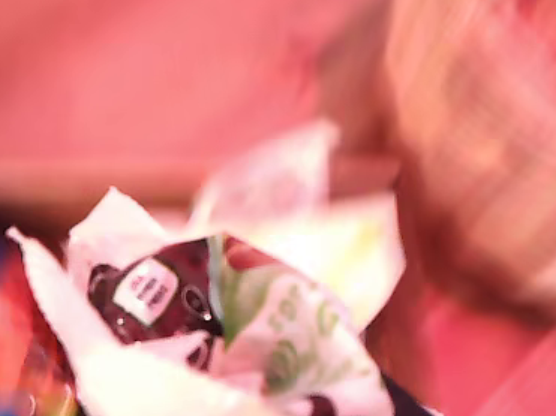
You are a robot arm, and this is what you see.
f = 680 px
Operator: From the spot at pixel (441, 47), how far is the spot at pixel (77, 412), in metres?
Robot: about 0.215 m
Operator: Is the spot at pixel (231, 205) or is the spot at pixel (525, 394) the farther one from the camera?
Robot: the spot at pixel (525, 394)
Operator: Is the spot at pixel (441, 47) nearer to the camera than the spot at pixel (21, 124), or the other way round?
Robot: the spot at pixel (441, 47)
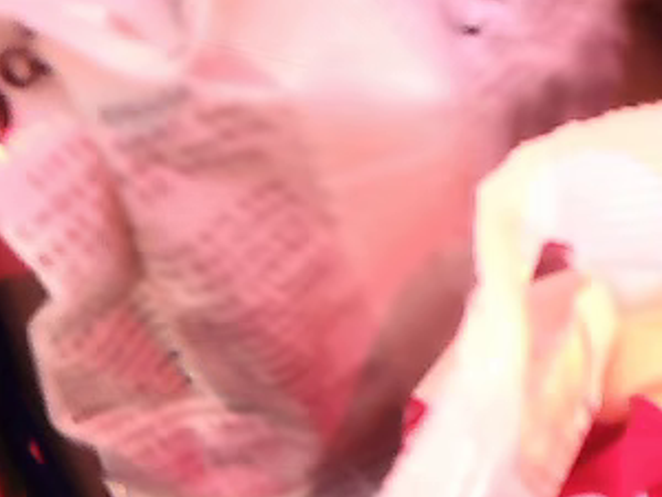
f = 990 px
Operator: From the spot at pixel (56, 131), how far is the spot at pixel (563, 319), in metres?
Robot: about 0.050 m
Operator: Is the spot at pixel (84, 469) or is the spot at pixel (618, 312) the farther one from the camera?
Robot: the spot at pixel (84, 469)
